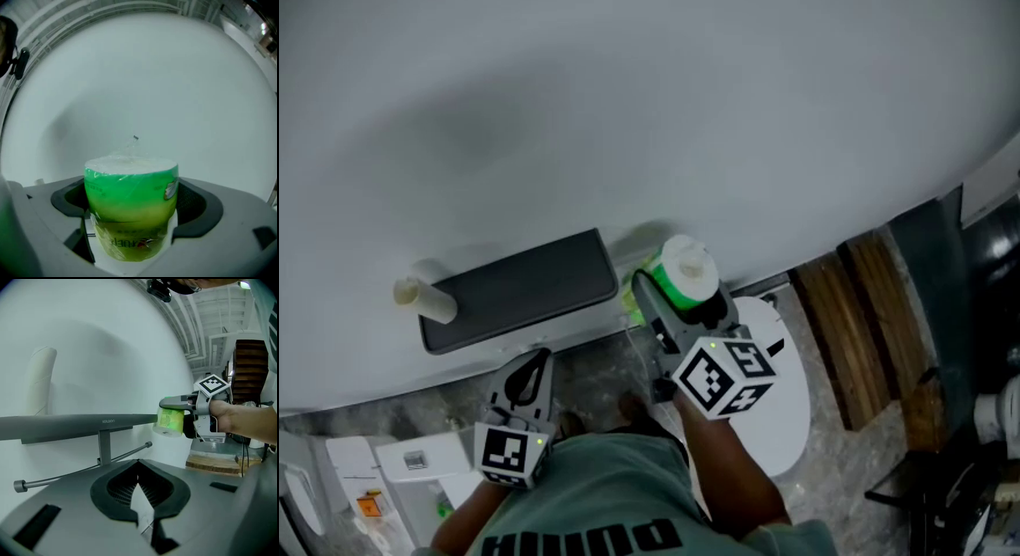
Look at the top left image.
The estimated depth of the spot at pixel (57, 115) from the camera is 7.9 inches.
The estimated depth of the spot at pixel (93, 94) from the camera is 7.8 inches.
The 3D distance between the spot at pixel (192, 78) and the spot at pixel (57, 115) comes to 17.8 inches.
